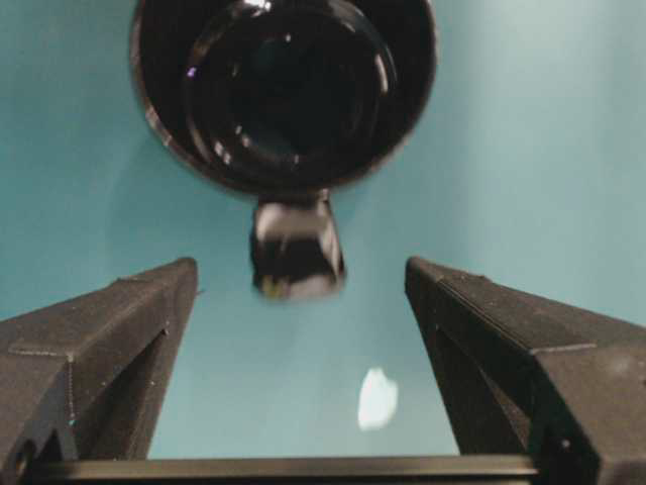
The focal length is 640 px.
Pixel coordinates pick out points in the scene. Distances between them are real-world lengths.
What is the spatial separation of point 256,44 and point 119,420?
0.128 metres

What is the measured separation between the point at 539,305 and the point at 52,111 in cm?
17.0

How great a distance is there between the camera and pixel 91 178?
0.709 ft

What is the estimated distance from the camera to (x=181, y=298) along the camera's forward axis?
153 millimetres

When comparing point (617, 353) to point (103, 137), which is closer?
point (617, 353)

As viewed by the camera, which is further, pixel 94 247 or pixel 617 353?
pixel 94 247

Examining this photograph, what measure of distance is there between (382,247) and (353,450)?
0.069m

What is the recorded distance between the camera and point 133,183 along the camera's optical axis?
0.710ft

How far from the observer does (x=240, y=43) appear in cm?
20.6

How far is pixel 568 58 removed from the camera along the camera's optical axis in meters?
0.218

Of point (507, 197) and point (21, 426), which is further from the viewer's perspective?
point (507, 197)

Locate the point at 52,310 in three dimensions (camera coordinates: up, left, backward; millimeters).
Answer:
(-13, 46, -114)

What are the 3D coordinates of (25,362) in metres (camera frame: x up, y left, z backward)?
(-0.018, 0.041, -0.091)

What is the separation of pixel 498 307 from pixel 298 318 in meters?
0.107

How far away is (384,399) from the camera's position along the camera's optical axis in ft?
0.711

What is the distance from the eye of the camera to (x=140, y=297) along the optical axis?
0.405 feet

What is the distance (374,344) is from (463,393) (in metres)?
0.084

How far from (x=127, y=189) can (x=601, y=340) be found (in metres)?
0.161

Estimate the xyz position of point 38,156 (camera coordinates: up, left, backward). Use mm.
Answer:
(28, 92, -216)

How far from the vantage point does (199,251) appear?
0.217 metres

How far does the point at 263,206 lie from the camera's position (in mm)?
146
